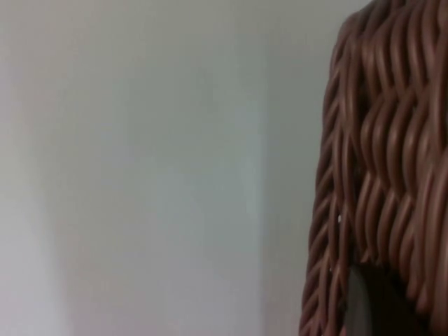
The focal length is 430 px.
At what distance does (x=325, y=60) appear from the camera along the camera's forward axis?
0.277m

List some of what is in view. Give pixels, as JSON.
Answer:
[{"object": "weave", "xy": [386, 175]}]

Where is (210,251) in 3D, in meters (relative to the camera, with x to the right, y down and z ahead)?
(-0.009, 0.045, 0.254)

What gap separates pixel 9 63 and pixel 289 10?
0.512 ft

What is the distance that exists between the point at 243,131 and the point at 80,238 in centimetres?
10.8

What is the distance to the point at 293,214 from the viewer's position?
0.916 feet

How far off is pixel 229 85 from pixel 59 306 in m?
0.148

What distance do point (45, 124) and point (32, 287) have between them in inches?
3.11

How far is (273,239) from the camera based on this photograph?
0.898ft

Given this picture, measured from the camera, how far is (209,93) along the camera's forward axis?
0.790ft

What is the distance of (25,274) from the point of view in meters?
0.208

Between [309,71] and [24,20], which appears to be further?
[309,71]

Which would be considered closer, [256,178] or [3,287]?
[3,287]

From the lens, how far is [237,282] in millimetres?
266

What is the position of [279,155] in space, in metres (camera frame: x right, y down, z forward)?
(0.033, -0.013, 0.268)

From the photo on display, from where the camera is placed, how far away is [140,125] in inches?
8.87

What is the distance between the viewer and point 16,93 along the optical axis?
19.7cm
